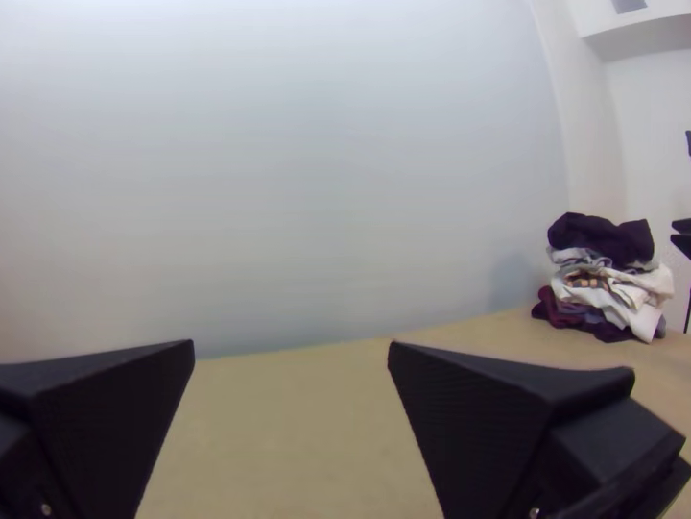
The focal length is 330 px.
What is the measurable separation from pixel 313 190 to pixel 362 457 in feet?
1.514

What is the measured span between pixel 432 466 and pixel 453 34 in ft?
3.149

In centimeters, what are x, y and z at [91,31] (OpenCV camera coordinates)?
(-46.1, -45.6, 38.1)

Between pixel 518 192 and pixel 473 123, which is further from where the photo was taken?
pixel 518 192

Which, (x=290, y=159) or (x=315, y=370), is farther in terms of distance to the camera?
(x=290, y=159)

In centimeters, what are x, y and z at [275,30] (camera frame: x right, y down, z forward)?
(-11.8, -45.8, 53.6)

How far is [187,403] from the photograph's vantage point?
37.7 cm

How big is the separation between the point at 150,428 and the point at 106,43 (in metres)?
0.678

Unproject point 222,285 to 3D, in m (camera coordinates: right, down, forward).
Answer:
(-0.215, 0.046, 0.552)

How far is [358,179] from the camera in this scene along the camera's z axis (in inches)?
25.46

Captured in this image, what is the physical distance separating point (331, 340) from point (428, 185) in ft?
1.304

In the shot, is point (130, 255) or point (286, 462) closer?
point (286, 462)

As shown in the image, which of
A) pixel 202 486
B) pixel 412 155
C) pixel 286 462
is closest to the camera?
pixel 202 486

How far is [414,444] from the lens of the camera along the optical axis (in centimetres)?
31.3

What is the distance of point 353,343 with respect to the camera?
24.38 inches

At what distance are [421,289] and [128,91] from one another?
0.722 m

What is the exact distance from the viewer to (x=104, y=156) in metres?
0.439

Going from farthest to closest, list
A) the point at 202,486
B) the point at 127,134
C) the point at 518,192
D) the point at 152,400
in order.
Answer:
the point at 518,192
the point at 127,134
the point at 202,486
the point at 152,400

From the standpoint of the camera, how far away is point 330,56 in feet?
1.926

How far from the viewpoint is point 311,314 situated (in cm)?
62.8

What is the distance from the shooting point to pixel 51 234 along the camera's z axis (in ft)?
1.345

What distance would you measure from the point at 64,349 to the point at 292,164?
0.556 metres

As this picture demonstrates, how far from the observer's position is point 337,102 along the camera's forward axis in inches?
23.97
